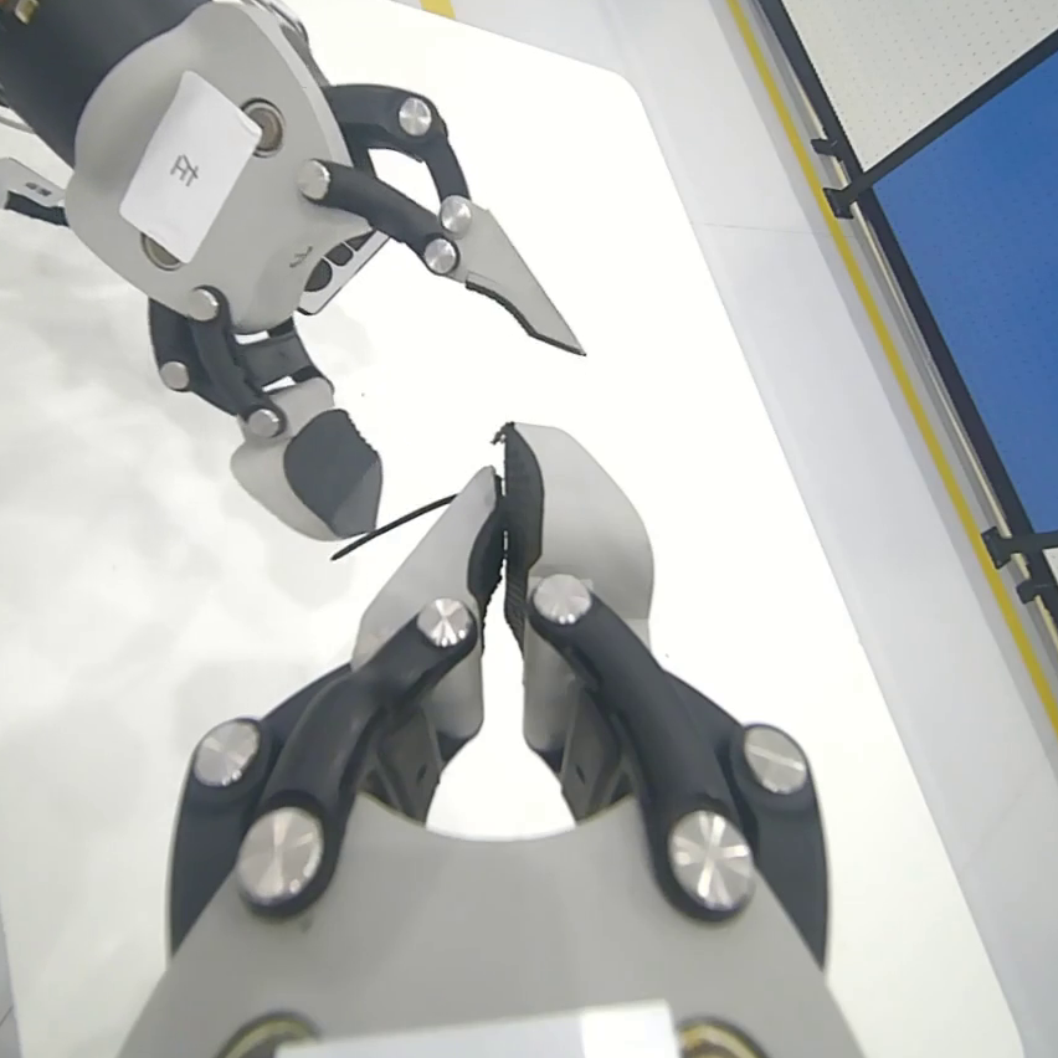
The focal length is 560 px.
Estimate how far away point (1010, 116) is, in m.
1.743
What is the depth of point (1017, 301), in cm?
180.5
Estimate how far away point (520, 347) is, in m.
0.411
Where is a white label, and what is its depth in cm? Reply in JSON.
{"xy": [193, 160], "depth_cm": 13.1}
